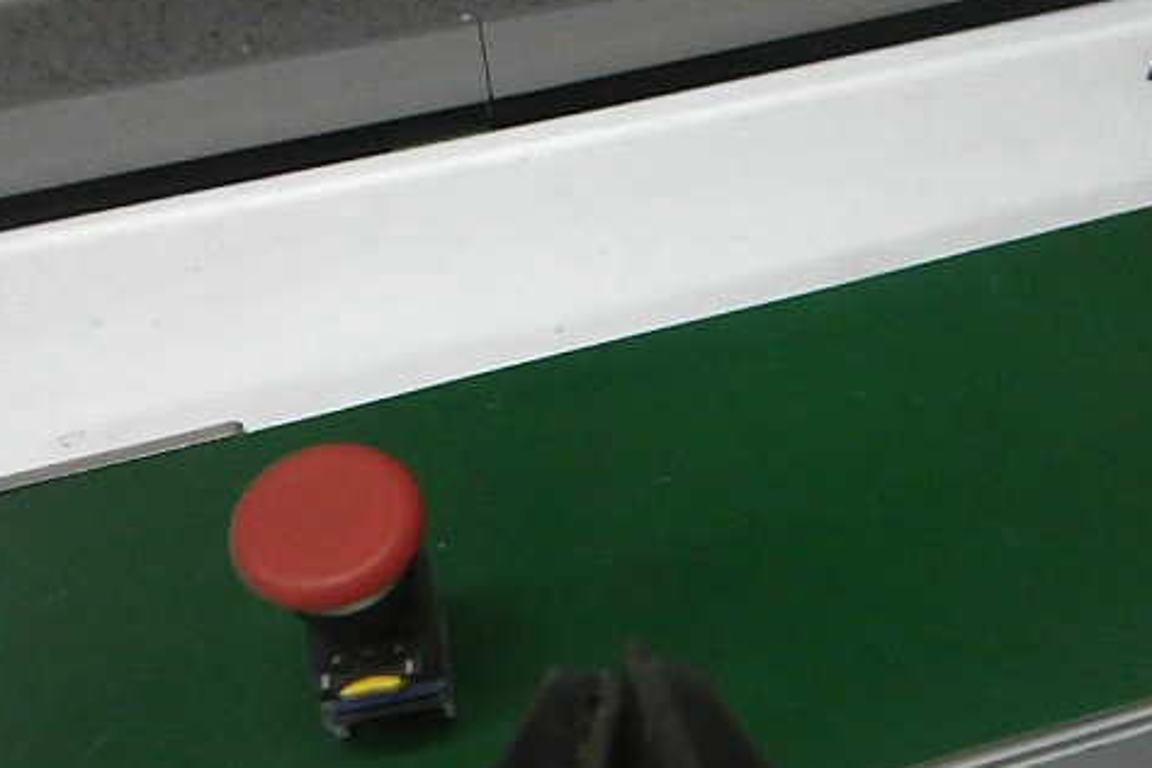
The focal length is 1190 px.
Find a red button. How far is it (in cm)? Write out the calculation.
Pixel: (329, 521)
Opposite edges: (232, 527), (421, 527)
Span in pixels = 421 − 232 = 189 px
Real span ≈ 3.7 cm
Depth = focal length × real span ÷ span in pixels = 1190 × 3.7 ÷ 189 = 23.3 cm
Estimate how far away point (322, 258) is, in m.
0.471
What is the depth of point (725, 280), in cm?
45.8
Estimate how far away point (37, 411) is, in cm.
43.5
